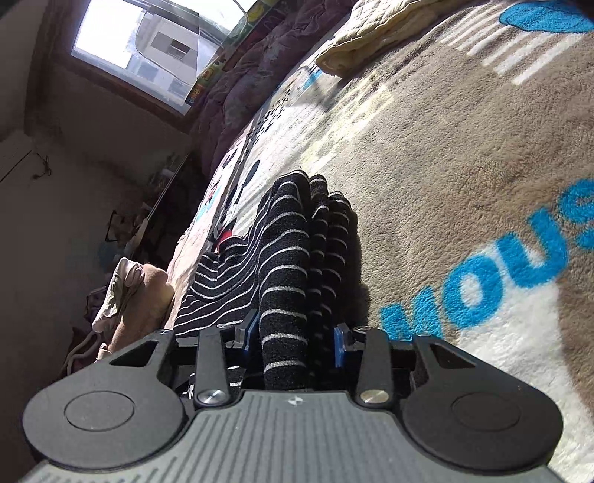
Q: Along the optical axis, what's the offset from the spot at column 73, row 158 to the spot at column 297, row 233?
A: -65.3 in
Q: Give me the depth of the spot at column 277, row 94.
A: 38.2 in
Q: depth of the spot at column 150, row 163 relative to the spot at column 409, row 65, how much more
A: 70.0 in
